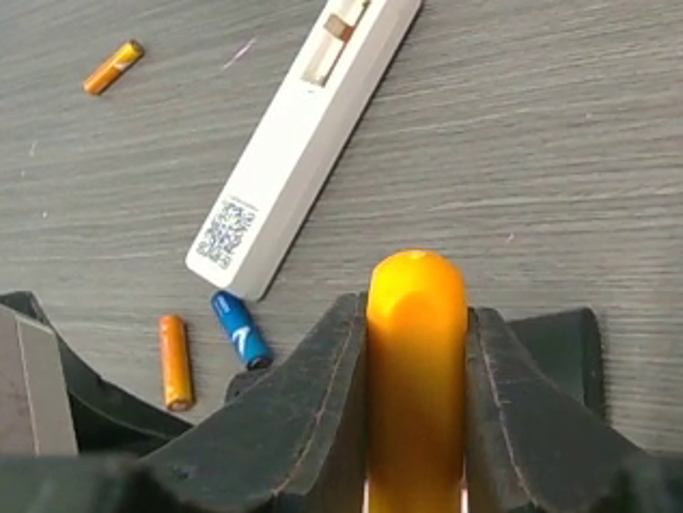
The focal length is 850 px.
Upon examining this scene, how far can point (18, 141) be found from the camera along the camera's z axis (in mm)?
571

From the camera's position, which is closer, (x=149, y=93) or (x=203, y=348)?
(x=203, y=348)

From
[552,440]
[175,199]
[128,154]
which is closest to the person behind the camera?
[552,440]

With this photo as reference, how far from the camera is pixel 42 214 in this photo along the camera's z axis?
20.00 inches

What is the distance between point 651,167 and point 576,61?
2.21 inches

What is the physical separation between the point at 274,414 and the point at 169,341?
28.1cm

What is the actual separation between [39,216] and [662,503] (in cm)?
51.3

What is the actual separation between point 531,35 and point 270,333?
154 millimetres

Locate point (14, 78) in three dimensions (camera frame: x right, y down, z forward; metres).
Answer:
(-0.231, -0.127, 0.619)

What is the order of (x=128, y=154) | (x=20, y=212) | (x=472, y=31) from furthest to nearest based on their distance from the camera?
(x=20, y=212)
(x=128, y=154)
(x=472, y=31)

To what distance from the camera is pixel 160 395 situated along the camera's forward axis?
37.3cm

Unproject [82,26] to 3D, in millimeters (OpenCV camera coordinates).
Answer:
(-172, -154, 578)

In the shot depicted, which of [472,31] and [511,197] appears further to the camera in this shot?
[472,31]

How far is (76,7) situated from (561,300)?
1.508 ft

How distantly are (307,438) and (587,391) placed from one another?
16.5 centimetres

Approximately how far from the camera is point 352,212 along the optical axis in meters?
0.338

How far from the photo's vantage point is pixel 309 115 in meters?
0.347

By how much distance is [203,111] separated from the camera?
439 mm

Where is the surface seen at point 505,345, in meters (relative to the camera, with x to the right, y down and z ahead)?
(0.024, 0.013, 0.120)

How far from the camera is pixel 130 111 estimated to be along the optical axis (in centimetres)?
49.0

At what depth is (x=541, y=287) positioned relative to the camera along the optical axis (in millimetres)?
267

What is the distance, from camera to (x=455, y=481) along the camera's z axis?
0.135 m

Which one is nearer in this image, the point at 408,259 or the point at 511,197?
the point at 408,259
